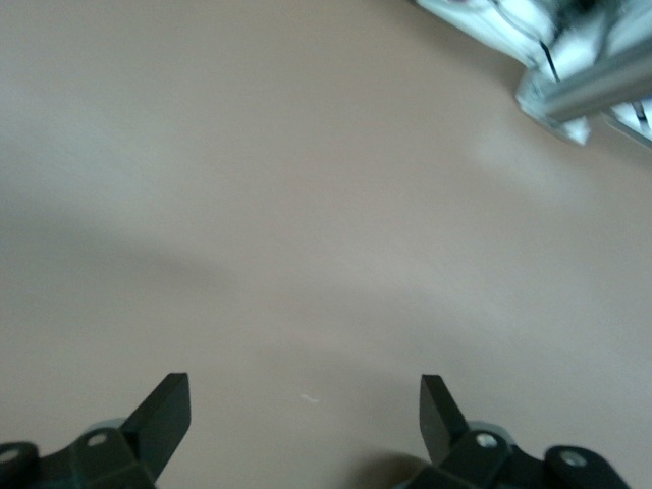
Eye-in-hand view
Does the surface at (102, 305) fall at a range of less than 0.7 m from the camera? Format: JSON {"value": true}
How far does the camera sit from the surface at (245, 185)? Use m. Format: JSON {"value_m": 0.337}
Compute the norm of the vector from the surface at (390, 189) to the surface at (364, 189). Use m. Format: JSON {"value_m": 0.025}
